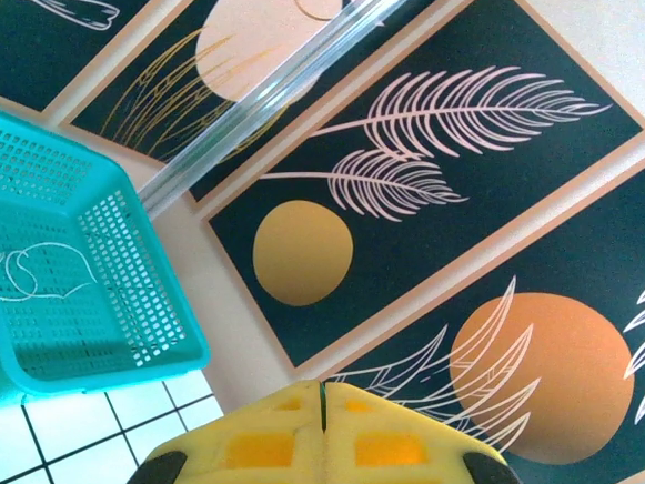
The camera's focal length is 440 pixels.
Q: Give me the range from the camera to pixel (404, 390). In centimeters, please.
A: 66.5
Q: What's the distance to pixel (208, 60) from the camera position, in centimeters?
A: 64.3
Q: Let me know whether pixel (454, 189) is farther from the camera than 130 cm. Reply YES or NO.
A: NO
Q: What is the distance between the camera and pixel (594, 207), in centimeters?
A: 60.4
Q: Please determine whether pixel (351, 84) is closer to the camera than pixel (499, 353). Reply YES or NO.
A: NO
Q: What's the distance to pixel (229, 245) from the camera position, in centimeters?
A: 78.5
